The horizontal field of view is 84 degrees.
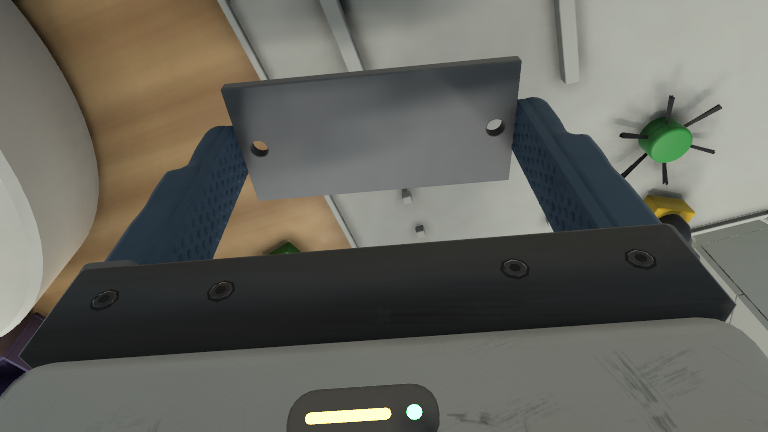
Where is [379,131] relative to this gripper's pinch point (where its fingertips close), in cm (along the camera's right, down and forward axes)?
(0.1, -0.1, -0.5)

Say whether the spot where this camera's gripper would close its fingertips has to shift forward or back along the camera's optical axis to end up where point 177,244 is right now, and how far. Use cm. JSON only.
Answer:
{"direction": "back", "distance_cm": 5.2}

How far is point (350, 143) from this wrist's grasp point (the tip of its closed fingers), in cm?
1.0

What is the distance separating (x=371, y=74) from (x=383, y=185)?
0.04 m

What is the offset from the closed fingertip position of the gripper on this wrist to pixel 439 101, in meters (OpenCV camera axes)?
(0.022, -0.010, -0.012)

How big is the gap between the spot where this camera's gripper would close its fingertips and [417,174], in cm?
2.2

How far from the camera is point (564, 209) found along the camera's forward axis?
115 millimetres

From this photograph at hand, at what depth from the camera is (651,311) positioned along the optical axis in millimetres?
63

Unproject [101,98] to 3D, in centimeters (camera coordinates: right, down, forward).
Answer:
(-16.5, -6.8, 24.9)

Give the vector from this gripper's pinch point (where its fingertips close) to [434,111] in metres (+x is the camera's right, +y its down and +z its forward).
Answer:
(0.021, -0.007, -0.009)

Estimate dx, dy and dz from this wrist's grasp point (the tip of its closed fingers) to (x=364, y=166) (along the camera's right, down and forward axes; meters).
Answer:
(-0.005, 0.011, 0.005)

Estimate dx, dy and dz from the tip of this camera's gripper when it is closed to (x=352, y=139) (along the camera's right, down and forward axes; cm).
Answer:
(-0.9, 0.2, -0.3)

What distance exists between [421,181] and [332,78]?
5.3 centimetres

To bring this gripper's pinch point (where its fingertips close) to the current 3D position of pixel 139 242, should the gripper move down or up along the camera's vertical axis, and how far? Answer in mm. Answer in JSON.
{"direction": "down", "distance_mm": 37}

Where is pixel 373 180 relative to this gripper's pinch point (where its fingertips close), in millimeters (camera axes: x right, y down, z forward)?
(-1, 16, 9)

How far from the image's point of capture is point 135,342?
0.220 ft

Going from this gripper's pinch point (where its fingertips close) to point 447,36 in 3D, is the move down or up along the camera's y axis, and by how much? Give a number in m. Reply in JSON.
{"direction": "up", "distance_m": 0.065}

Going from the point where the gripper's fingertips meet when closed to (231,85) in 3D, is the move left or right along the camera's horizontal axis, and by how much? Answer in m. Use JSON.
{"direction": "left", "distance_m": 0.050}

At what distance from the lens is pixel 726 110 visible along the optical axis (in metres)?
0.26

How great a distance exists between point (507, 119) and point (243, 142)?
0.10 metres
